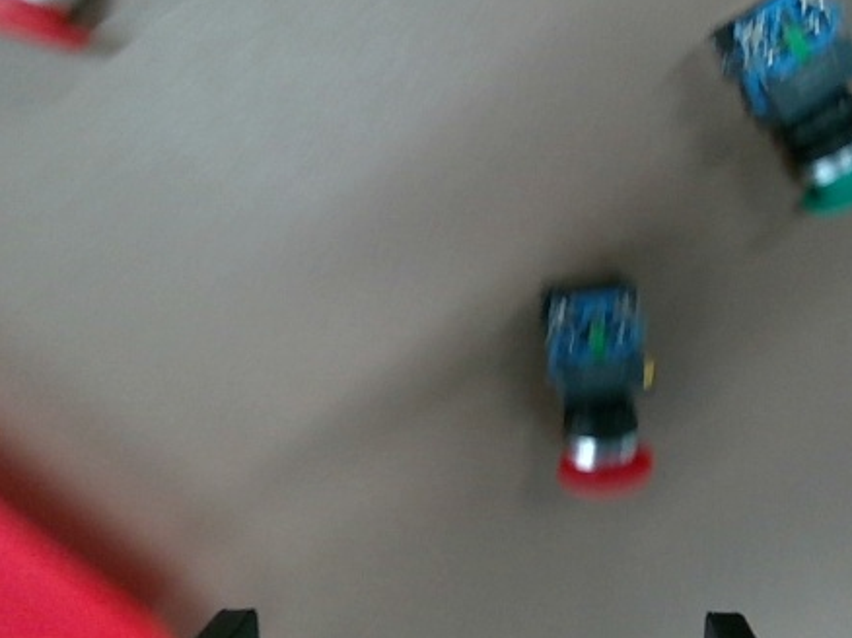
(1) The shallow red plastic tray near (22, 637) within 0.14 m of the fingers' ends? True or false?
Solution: false
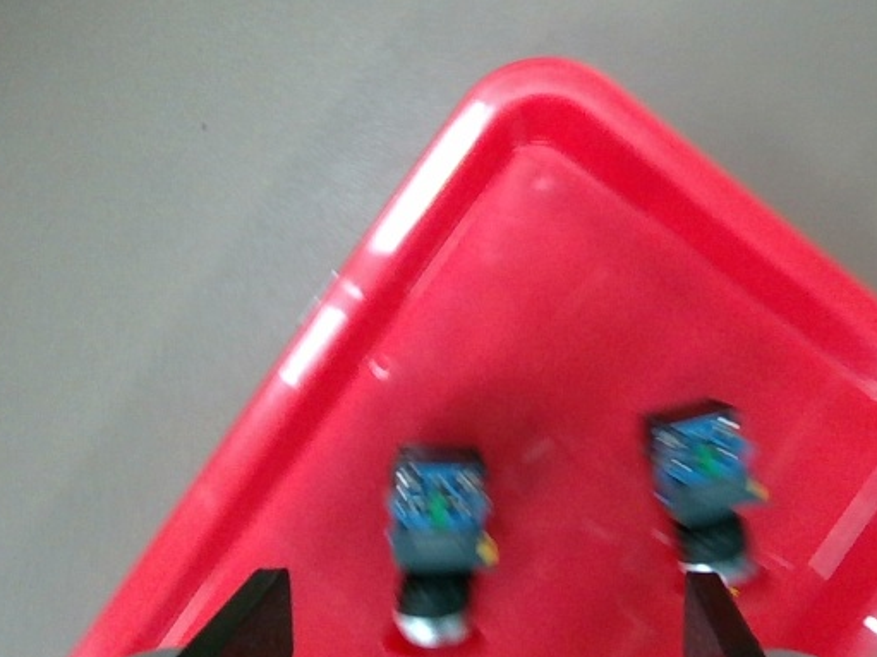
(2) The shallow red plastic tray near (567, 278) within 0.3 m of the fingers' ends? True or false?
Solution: true
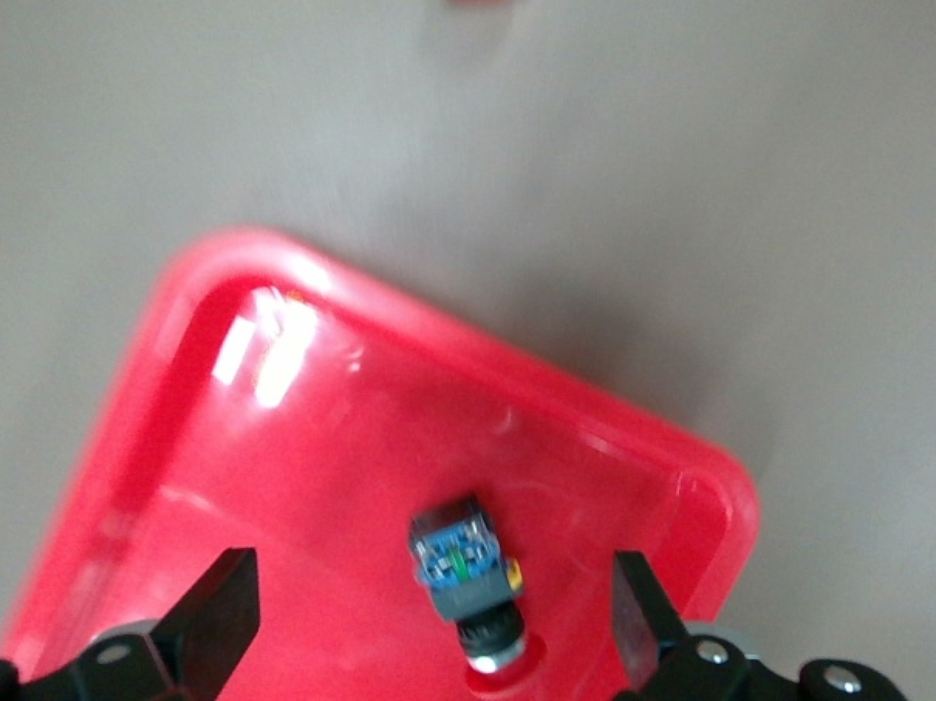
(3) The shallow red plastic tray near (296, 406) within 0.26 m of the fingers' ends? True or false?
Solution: true
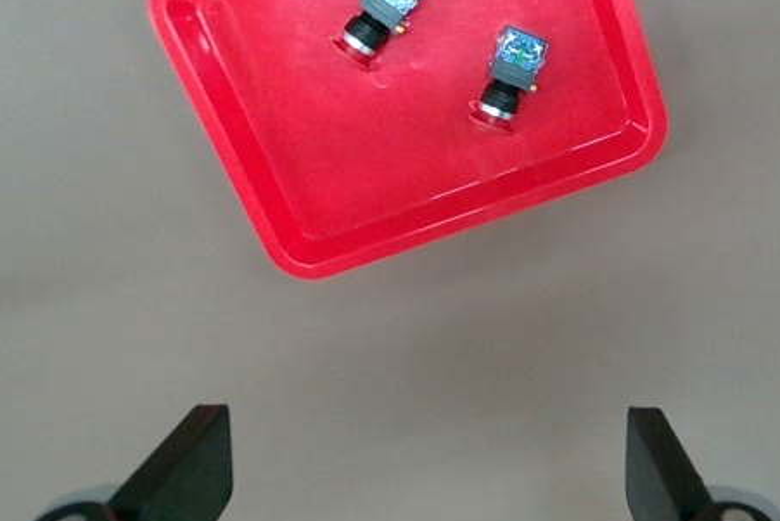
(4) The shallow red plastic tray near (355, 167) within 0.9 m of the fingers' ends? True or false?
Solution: true
